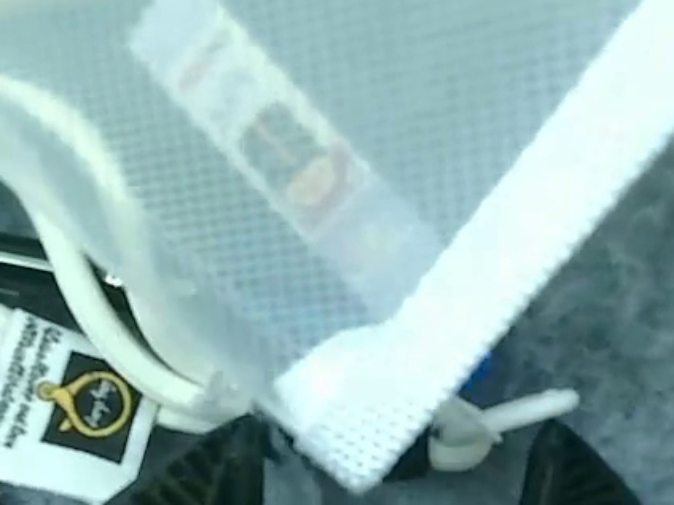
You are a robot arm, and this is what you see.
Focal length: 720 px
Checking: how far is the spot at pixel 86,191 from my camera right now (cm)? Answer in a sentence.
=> Seen from the camera, the spot at pixel 86,191 lies at a depth of 12.9 centimeters.
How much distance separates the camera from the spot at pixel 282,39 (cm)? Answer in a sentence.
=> The spot at pixel 282,39 sits 12.2 centimeters from the camera.
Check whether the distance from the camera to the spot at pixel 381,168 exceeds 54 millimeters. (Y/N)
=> Y
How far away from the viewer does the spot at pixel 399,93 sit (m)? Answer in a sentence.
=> From where the picture was taken, the spot at pixel 399,93 is about 0.121 meters away.
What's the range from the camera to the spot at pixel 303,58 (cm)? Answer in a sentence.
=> The z-distance from the camera to the spot at pixel 303,58 is 12.2 centimeters.
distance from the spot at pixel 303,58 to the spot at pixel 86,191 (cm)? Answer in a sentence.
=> The real-world distance between the spot at pixel 303,58 and the spot at pixel 86,191 is approximately 4.5 centimeters.
